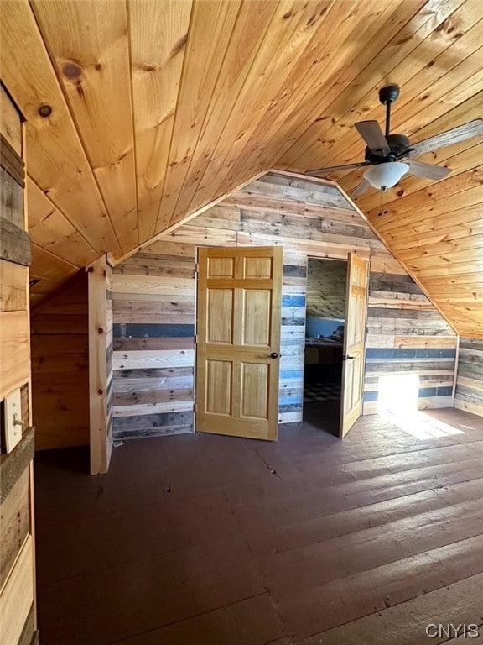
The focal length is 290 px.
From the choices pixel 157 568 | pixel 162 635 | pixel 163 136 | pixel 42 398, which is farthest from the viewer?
pixel 42 398

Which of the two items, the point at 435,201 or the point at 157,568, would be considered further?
the point at 435,201

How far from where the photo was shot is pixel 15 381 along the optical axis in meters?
0.74

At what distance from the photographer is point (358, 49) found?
139cm

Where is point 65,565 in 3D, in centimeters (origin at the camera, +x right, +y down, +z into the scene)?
(-97, 134, 160)

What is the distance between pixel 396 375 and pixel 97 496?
12.3 feet

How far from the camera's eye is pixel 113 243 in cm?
219

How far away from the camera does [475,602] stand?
1452mm

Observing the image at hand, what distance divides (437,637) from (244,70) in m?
2.42

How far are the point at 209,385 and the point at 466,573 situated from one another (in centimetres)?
238

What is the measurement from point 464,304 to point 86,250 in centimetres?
424

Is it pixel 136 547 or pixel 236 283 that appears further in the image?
pixel 236 283

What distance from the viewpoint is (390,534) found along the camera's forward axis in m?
1.88

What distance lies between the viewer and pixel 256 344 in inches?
122

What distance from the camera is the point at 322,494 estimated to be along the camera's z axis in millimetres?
2270

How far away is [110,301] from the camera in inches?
109

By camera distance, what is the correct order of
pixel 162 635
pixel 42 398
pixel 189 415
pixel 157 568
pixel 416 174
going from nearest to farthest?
1. pixel 162 635
2. pixel 157 568
3. pixel 416 174
4. pixel 42 398
5. pixel 189 415

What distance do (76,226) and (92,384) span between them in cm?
138

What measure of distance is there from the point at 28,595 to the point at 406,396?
438 centimetres

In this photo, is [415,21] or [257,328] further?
[257,328]

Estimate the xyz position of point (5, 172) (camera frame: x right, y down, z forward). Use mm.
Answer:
(-524, -332, 644)

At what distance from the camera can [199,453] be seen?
9.30ft

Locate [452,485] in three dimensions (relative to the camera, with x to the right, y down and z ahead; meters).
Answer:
(1.77, 1.37, 2.44)
